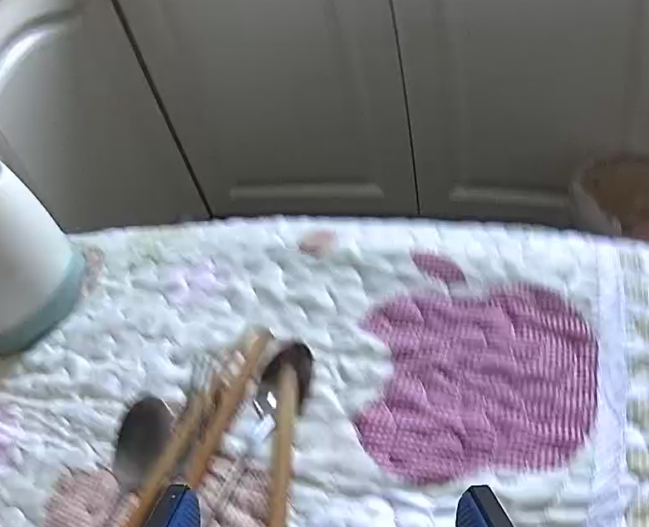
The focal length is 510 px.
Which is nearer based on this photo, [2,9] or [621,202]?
[2,9]

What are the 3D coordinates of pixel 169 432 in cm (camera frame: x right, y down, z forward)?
(-7.9, 8.4, 24.3)

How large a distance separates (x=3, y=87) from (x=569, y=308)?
706 mm

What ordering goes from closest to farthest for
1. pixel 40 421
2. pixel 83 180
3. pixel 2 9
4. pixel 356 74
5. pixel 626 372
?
pixel 626 372 → pixel 40 421 → pixel 2 9 → pixel 83 180 → pixel 356 74

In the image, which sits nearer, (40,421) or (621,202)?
(40,421)

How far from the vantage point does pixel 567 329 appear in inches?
9.74

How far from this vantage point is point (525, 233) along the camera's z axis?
0.298m

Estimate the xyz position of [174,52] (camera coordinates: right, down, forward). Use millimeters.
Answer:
(-260, -388, 842)

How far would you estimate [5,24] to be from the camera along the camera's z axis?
55.9 cm

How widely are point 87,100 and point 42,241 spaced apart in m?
0.526

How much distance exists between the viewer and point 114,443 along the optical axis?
253mm

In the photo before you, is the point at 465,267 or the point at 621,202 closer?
the point at 465,267

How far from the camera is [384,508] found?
0.667 feet

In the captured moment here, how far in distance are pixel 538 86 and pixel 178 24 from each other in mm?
591

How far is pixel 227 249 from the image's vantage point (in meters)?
0.337

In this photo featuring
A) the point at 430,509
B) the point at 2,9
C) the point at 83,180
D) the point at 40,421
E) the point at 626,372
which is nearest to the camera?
the point at 430,509

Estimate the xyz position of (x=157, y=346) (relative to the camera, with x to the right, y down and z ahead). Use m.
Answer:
(-0.100, 0.047, 0.295)

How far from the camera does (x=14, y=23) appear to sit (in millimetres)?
574

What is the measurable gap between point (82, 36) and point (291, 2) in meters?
0.333

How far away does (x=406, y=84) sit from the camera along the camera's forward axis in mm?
801

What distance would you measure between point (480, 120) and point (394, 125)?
148mm

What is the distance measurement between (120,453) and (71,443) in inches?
1.56

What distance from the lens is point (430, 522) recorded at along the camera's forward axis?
0.194 m
